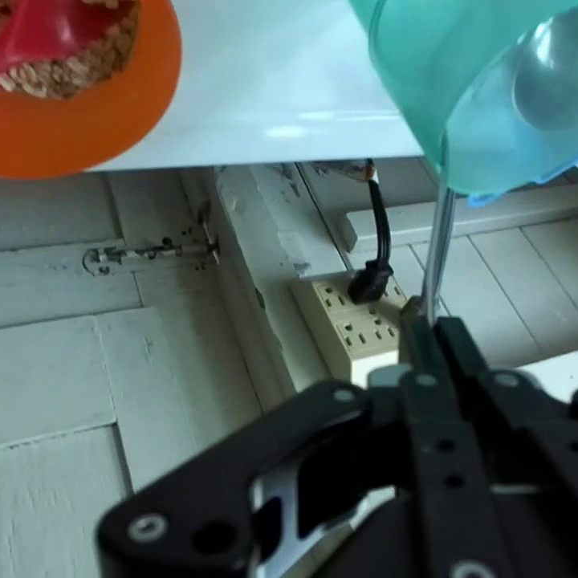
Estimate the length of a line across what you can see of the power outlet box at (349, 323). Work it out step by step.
Real span ≈ 8.8 cm
Opposite edges: (315, 340), (406, 295)
Span in pixels = √((406 - 315)² + (340 - 295)²) = 102 px
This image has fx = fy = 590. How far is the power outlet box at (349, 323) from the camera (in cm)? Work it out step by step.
Depth = focal length × real span / span in pixels = 590 × 8.8 / 102 = 50.9 cm
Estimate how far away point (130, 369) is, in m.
0.495
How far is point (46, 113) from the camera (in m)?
0.271
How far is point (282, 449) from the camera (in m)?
0.102
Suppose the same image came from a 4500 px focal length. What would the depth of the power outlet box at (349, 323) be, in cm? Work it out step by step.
Depth = focal length × real span / span in pixels = 4500 × 8.8 / 102 = 388.2 cm
